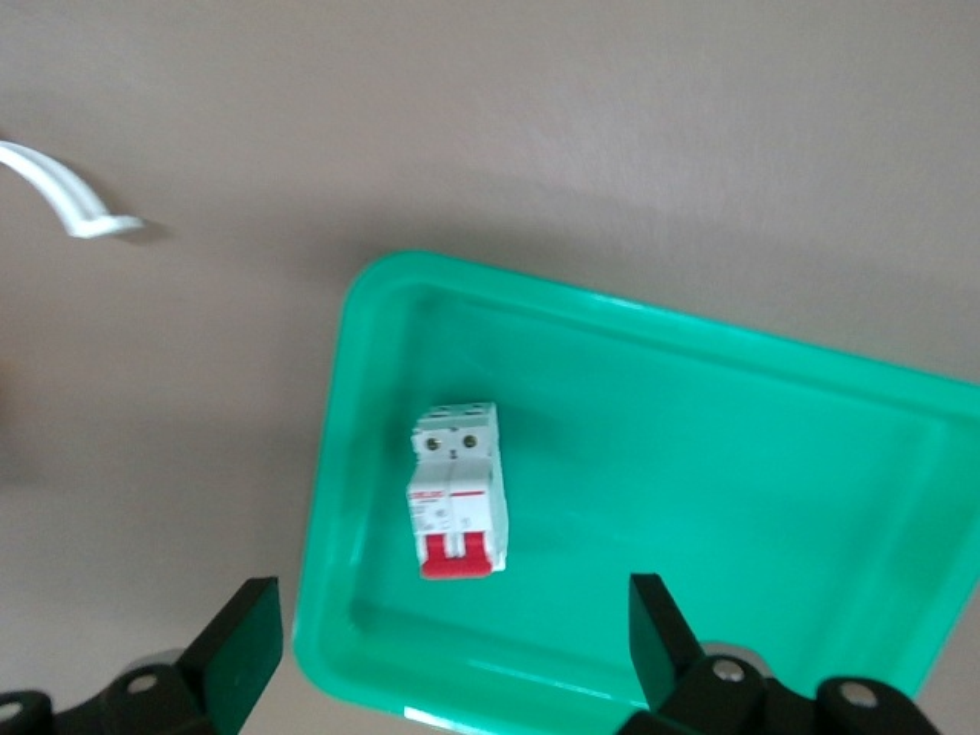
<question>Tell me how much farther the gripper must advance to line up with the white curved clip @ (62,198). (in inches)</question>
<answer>Around 5.4in.</answer>
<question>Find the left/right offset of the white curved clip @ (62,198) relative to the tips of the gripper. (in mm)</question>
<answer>Left: 197mm.</answer>
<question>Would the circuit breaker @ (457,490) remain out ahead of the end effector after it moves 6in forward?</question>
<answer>No.</answer>
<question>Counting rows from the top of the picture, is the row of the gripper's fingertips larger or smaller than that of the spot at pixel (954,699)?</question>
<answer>Smaller.</answer>
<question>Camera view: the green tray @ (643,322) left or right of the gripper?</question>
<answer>Right.</answer>
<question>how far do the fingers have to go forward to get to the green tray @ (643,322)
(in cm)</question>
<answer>Around 11.7cm.</answer>
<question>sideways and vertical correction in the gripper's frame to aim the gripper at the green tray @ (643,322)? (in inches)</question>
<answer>Right: 3.2in; up: 2.7in.</answer>
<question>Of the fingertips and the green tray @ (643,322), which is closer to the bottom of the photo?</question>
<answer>The fingertips.</answer>
